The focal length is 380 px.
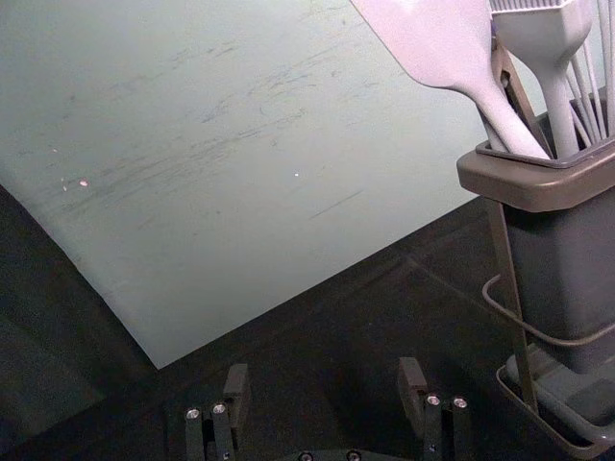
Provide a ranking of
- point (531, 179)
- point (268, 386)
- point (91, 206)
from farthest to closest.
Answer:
point (91, 206) → point (268, 386) → point (531, 179)

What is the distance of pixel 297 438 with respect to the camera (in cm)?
26.9

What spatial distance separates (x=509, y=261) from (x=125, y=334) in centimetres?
63.4

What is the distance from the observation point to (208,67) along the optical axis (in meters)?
0.594

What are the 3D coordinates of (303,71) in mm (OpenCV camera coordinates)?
(-10, -261, 644)

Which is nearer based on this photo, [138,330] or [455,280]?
[455,280]

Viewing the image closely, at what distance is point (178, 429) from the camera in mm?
319

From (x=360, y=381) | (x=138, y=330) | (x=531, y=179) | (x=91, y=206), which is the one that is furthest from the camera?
(x=138, y=330)

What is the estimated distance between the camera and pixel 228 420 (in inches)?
5.64

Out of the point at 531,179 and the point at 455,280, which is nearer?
the point at 531,179

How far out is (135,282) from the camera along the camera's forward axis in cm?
65.4

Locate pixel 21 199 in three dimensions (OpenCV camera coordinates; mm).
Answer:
(-431, -38, 562)

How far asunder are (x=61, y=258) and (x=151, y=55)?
333 millimetres

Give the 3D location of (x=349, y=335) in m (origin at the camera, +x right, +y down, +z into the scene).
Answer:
(0.036, 0.100, 0.342)

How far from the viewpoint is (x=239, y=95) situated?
62.2 centimetres

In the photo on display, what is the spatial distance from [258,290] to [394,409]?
501 millimetres

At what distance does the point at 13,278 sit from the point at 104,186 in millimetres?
175

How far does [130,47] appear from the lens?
55.1cm

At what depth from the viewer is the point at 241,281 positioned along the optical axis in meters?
0.721

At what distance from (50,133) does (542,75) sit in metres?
0.624

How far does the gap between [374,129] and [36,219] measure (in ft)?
1.926

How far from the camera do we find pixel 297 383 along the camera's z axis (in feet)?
1.034

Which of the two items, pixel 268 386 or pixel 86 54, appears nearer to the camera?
pixel 268 386
